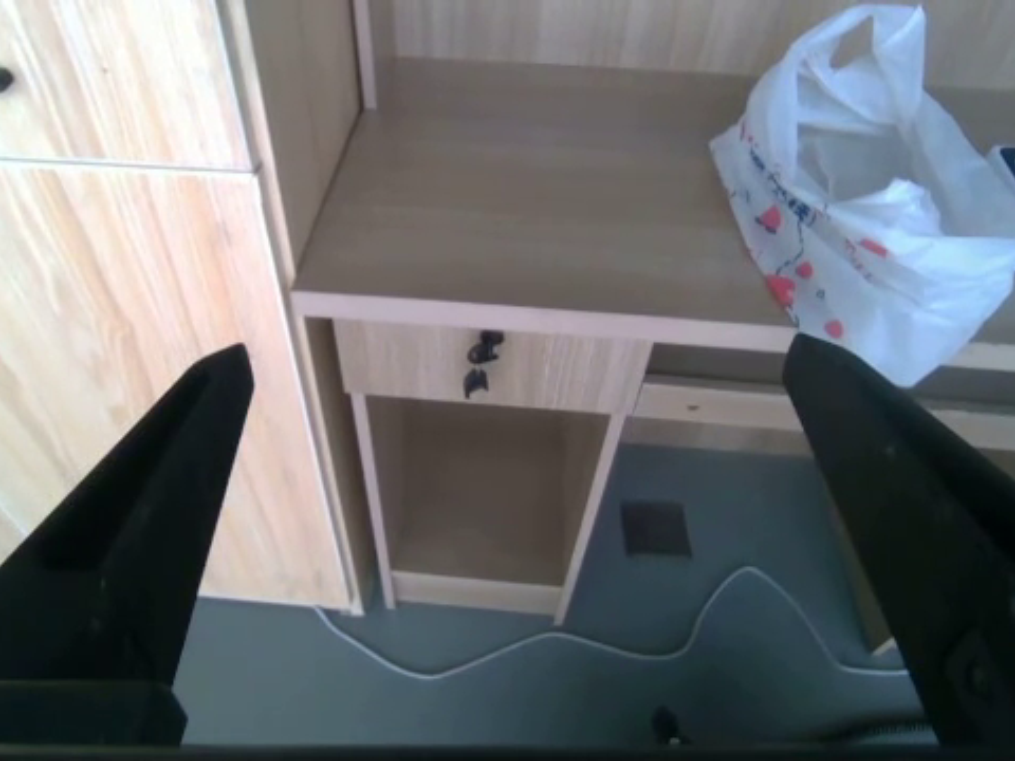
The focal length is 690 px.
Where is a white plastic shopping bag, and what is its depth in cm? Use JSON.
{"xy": [884, 223], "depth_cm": 46.1}
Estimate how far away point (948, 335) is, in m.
0.482
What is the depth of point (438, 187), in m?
0.640
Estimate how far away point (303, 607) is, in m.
1.016
